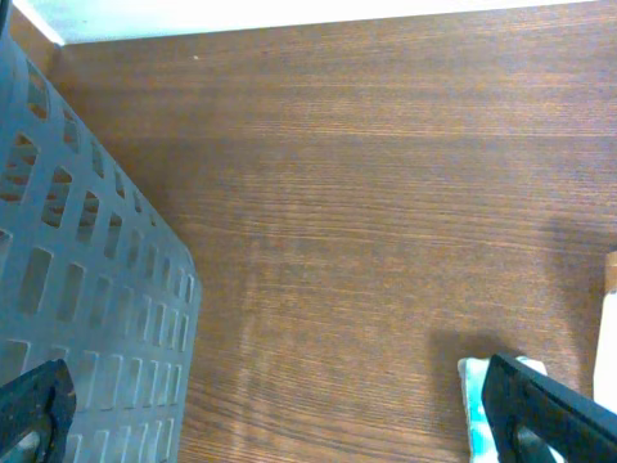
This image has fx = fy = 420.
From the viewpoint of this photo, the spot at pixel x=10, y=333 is six inches away.
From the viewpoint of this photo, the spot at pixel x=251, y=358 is fourteen inches away.
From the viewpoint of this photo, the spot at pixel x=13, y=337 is six inches away.
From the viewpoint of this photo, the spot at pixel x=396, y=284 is fourteen inches away.
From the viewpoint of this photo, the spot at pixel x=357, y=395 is thirteen inches away.
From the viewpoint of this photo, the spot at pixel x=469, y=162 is fifteen inches away.
